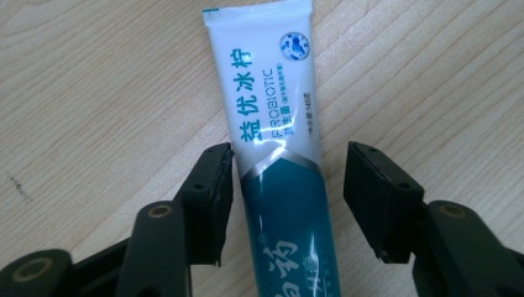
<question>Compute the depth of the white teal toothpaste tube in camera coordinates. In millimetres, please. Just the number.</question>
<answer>109</answer>
